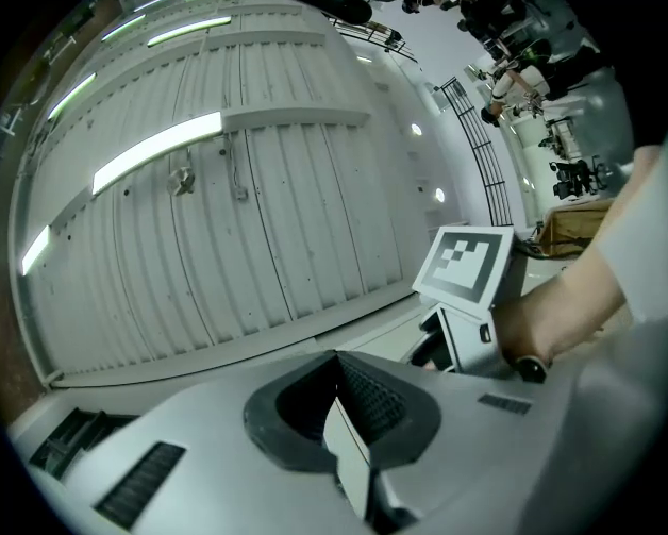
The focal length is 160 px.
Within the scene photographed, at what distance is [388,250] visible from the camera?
1611 mm

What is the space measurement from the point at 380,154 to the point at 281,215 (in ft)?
3.85

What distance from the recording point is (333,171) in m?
1.39

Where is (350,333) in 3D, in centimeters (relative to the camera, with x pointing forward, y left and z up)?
(114.6, -12.3, -49.6)

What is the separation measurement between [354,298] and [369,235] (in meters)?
0.63

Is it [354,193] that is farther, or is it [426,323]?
[354,193]

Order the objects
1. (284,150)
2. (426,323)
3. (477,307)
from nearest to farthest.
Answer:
(477,307)
(426,323)
(284,150)

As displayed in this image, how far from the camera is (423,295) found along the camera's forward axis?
120 millimetres

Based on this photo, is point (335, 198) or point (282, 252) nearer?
point (282, 252)

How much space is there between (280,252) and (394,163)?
133.2 cm

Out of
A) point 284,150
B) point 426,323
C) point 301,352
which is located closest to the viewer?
point 426,323

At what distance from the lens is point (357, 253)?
58.90 inches

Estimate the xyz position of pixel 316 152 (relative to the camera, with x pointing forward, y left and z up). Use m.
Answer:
(1.328, 0.166, 1.086)

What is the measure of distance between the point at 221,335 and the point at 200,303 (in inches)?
12.60

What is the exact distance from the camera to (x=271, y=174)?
1214 millimetres

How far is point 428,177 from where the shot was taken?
4.68 m

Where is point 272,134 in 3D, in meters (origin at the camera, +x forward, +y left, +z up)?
(1.187, 0.563, 1.232)

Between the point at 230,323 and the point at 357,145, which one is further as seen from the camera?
the point at 357,145

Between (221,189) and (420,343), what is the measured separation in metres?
1.55

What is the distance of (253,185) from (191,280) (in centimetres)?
92.0

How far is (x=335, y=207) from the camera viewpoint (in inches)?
55.46

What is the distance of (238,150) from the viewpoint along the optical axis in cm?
110.4

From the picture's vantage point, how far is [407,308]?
126.4 centimetres
